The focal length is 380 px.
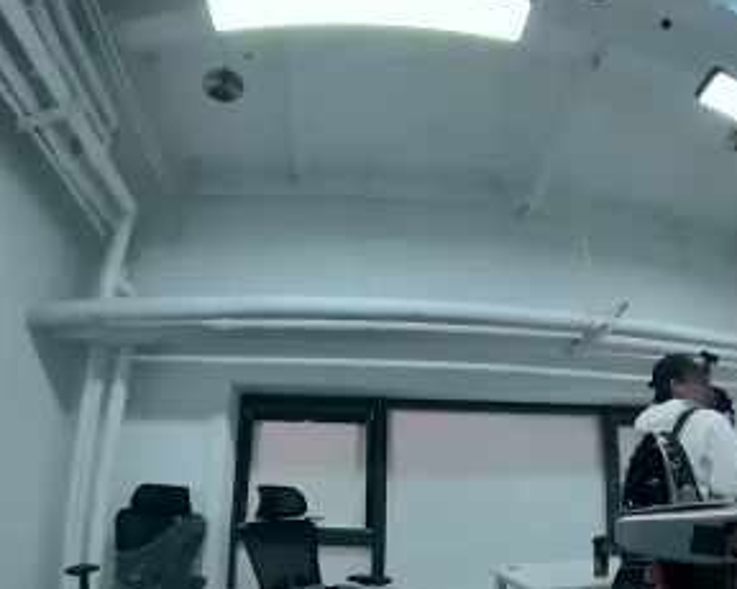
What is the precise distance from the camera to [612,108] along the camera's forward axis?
2420mm

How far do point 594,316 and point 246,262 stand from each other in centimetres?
213.2

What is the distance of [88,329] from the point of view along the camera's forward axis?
6.518 ft

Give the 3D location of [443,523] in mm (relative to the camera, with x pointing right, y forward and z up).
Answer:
(534, 2230, -1479)

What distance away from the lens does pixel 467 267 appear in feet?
8.729

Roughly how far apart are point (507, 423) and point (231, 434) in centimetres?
194.5

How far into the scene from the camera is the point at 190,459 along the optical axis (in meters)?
2.005

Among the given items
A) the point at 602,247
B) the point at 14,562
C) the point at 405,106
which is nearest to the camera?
the point at 14,562

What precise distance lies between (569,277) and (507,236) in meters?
0.530

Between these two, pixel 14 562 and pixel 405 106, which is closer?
pixel 14 562

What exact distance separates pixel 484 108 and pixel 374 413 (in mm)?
2147

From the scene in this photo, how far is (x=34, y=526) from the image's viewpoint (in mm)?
1531

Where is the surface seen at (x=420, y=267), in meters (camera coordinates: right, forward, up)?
(0.346, 2.615, 0.182)

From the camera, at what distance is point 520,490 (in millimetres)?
2384

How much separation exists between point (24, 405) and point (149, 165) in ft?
6.078

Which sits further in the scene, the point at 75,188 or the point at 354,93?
the point at 354,93

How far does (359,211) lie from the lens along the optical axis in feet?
9.230

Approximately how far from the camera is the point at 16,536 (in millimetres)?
1369

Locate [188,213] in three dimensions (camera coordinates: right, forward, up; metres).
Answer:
(-1.287, 2.698, 0.632)

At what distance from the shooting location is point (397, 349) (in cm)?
242.7

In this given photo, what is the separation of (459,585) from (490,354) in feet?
5.060

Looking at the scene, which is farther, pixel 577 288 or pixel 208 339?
pixel 577 288

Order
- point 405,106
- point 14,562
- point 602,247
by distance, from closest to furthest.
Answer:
1. point 14,562
2. point 405,106
3. point 602,247
